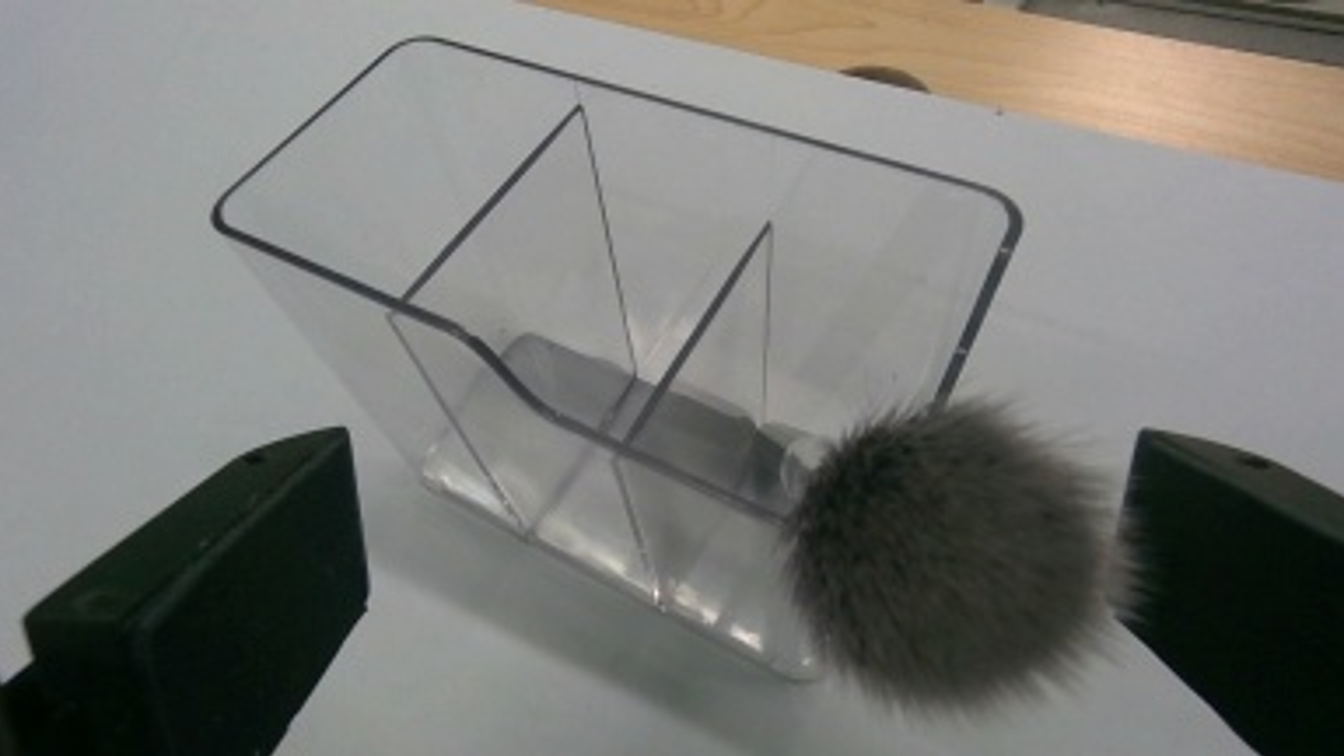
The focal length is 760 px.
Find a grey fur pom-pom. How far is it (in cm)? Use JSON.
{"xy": [953, 554], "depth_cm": 6.2}
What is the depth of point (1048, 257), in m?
0.24
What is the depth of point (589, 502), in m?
0.15
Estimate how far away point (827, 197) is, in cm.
14.0
